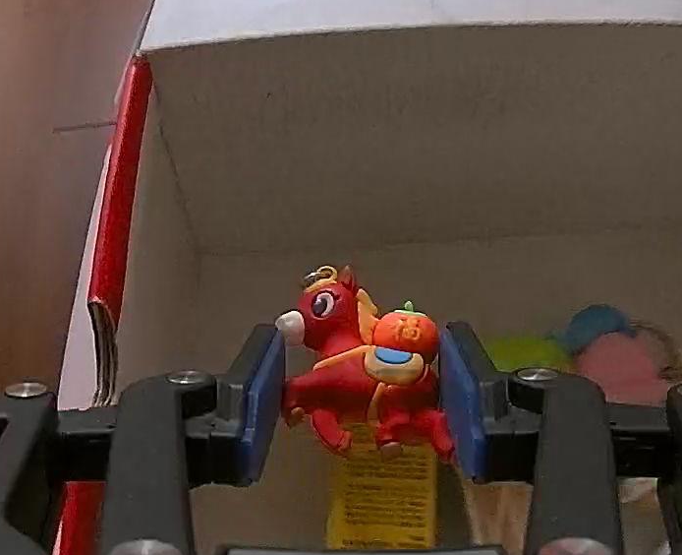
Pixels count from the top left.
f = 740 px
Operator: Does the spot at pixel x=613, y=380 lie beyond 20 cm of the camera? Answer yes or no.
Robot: Yes
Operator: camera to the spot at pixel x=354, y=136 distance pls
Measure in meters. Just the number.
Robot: 0.248
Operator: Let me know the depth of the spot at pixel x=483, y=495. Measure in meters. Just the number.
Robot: 0.215
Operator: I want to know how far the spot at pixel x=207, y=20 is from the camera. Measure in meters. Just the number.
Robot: 0.381
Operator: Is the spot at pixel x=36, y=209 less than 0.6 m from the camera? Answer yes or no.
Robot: No
